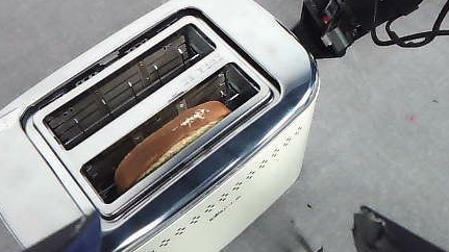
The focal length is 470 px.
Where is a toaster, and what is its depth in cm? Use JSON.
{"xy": [52, 148], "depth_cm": 34.1}
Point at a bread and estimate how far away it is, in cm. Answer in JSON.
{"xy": [196, 120], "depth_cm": 34.4}
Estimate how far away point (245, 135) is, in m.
0.335
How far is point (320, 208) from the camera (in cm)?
49.3
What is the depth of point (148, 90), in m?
0.411
